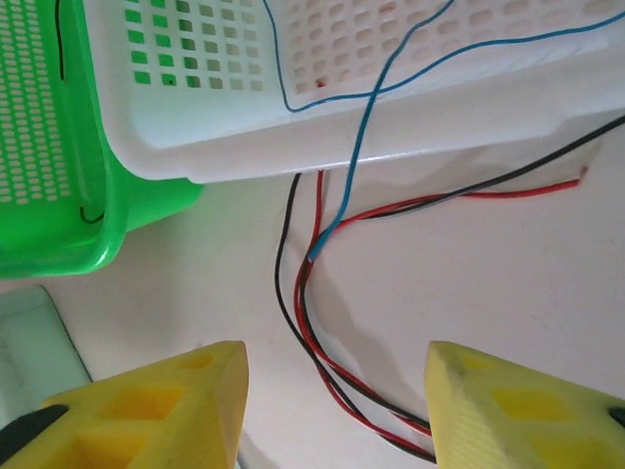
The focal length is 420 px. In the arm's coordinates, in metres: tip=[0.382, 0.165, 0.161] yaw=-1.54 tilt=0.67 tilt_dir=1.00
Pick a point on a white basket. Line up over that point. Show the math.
White basket: at (179, 29)
Where the gripper would land: (493, 251)
Error right in the image ≈ -0.156 m
Error up in the image ≈ 0.119 m
Image right, in the arm's axes = (cos(yaw), sin(yaw)) = (cos(-1.54), sin(-1.54)) = (0.031, -1.000)
Image up, in the arm's axes = (-sin(yaw), cos(yaw)) = (1.000, 0.031)
Move = error right * image right + error up * image up = -0.156 * (0.031, -1.000) + 0.119 * (1.000, 0.031) = (0.114, 0.160) m
New position = tip + move = (0.382, 0.165) + (0.114, 0.160) = (0.496, 0.325) m
Distance to move = sqrt(0.114^2 + 0.160^2) = 0.196 m
Lined up to begin with (within 0.02 m)? 0.196 >= 0.02, so no
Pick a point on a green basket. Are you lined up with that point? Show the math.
Green basket: at (65, 201)
Where the gripper would land: (493, 251)
Error right in the image ≈ -0.407 m
Error up in the image ≈ 0.009 m
Image right, in the arm's axes = (cos(yaw), sin(yaw)) = (cos(-1.54), sin(-1.54)) = (0.031, -1.000)
Image up, in the arm's axes = (-sin(yaw), cos(yaw)) = (1.000, 0.031)
Move = error right * image right + error up * image up = -0.407 * (0.031, -1.000) + 0.009 * (1.000, 0.031) = (-0.004, 0.407) m
New position = tip + move = (0.382, 0.165) + (-0.004, 0.407) = (0.378, 0.572) m
Distance to move = sqrt((-0.004)^2 + 0.407^2) = 0.407 m
Lined up (within 0.02 m)? 0.407 >= 0.02, so no
